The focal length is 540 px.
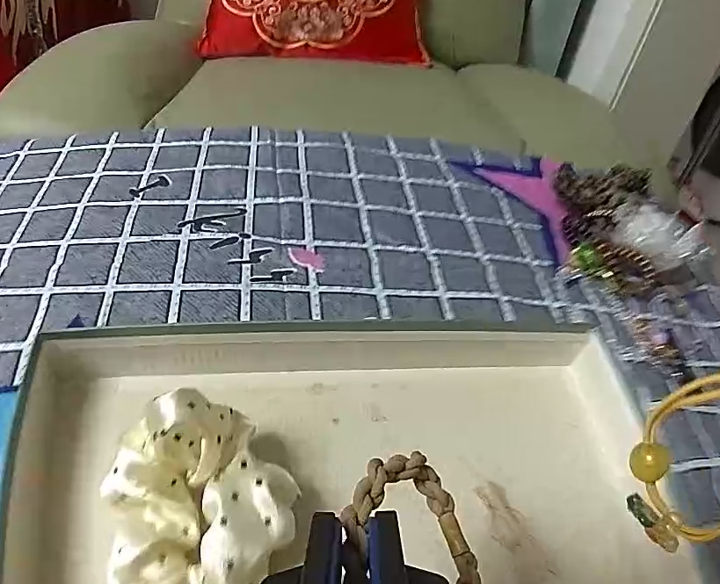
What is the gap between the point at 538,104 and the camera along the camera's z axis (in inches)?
33.36

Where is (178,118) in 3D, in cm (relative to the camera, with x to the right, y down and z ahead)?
(-23.1, -23.3, 65.3)

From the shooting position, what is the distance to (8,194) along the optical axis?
340 millimetres

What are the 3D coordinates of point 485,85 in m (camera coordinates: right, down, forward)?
(0.233, -0.398, 0.958)

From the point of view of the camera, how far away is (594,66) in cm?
113.3

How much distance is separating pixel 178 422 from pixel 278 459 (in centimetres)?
6.2

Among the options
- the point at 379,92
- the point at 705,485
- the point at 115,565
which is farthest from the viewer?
the point at 379,92

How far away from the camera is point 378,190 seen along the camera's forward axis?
15.82 inches

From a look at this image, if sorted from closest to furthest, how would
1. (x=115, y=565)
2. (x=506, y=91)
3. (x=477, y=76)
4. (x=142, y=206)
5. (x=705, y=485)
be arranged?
1. (x=115, y=565)
2. (x=705, y=485)
3. (x=142, y=206)
4. (x=506, y=91)
5. (x=477, y=76)

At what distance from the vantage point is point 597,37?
3.642ft

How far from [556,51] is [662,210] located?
3.155 feet

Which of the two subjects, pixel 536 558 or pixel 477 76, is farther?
pixel 477 76

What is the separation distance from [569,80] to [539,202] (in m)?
0.99

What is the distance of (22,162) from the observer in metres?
0.37

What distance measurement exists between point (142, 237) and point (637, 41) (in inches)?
44.11

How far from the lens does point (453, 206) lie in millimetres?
406

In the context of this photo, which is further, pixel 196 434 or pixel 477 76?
pixel 477 76

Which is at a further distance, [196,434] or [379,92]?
[379,92]

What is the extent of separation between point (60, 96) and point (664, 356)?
0.70 metres

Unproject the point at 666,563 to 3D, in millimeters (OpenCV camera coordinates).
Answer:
(151, 125, 208)

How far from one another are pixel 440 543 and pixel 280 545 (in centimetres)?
7.3

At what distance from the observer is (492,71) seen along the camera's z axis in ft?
3.33

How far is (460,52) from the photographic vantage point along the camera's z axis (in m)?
1.05
